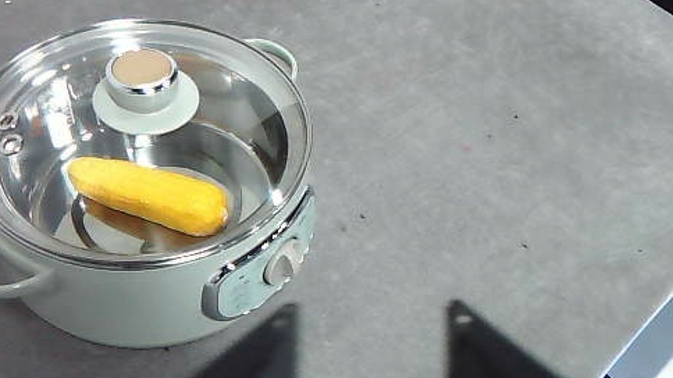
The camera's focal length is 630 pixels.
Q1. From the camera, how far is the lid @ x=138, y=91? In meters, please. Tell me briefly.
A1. Relative to the camera, the lid @ x=138, y=91 sits at a depth of 0.412 meters.

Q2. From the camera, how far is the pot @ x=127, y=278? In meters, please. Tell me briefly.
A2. Relative to the camera, the pot @ x=127, y=278 sits at a depth of 0.403 meters.

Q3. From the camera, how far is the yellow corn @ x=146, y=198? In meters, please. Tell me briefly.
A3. Relative to the camera, the yellow corn @ x=146, y=198 sits at a depth of 0.493 meters.

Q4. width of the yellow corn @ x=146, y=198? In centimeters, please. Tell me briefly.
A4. For the yellow corn @ x=146, y=198, the width is 4.3 centimeters.

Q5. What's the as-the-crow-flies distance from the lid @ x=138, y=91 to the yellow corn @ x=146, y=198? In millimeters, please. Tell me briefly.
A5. The direct distance between the lid @ x=138, y=91 and the yellow corn @ x=146, y=198 works out to 110 millimeters.

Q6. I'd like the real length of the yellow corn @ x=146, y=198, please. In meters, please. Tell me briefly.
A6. The longest measurement of the yellow corn @ x=146, y=198 is around 0.136 meters.

